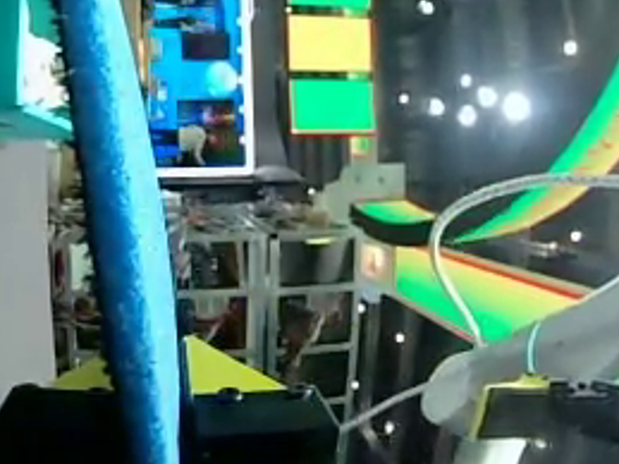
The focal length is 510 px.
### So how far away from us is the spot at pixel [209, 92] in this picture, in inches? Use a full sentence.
Relative to the camera, the spot at pixel [209, 92] sits at a depth of 285.7 inches.

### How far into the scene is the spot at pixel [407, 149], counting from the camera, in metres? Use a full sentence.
Measured from the camera, the spot at pixel [407, 149] is 7.885 metres away.

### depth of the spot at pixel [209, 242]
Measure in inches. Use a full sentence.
The range from the camera to the spot at pixel [209, 242] is 91.6 inches.

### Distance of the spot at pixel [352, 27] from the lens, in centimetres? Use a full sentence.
The spot at pixel [352, 27] sits 776.8 centimetres from the camera.

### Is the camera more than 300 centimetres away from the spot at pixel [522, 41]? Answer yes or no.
Yes.

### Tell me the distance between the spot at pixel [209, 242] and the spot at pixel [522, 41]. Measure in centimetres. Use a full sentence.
The spot at pixel [209, 242] and the spot at pixel [522, 41] sit about 511.8 centimetres from each other.

